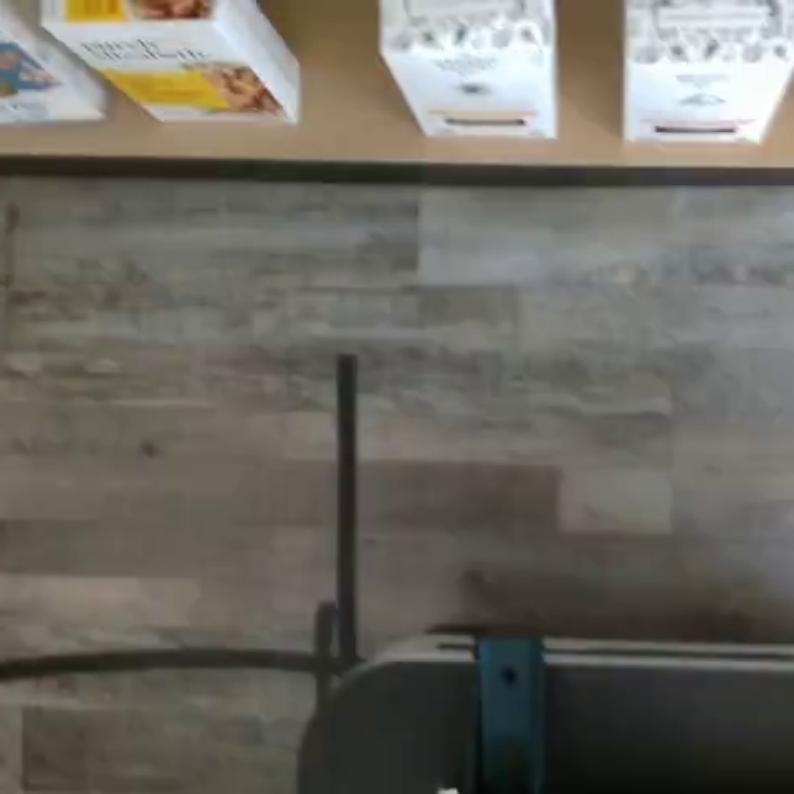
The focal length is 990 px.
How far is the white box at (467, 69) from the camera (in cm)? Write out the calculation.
True size ≈ 12.4 cm
Opposite edges: (391, 69), (554, 69)
Size in the image = 554 - 391 = 163 px
Distance = focal length · true size / size in the image = 990 · 12.4 / 163 = 75.3 cm
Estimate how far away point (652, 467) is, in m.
0.94
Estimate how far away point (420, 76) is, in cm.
77.2
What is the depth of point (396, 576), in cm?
95.7
